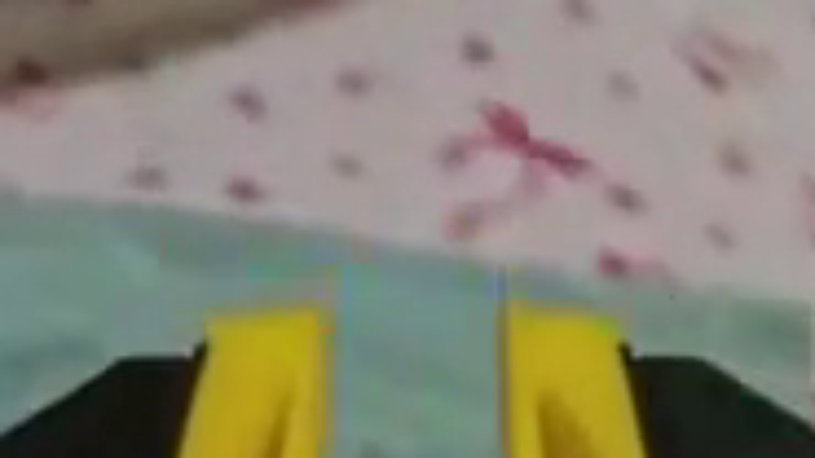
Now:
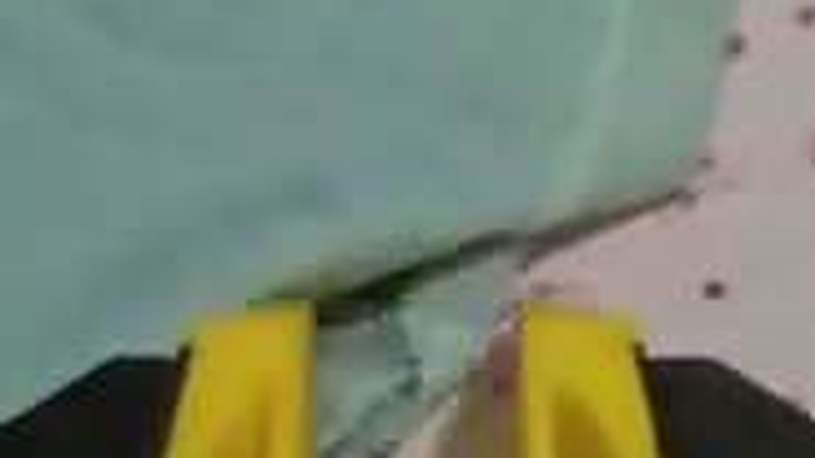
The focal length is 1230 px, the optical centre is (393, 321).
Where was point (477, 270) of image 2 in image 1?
out of view
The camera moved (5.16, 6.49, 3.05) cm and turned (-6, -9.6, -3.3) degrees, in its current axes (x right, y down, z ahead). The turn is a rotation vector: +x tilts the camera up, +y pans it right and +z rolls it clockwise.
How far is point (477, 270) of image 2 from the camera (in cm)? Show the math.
In image 1: out of view, so can't triangulate
Depth by eye ≈ 22.2 cm
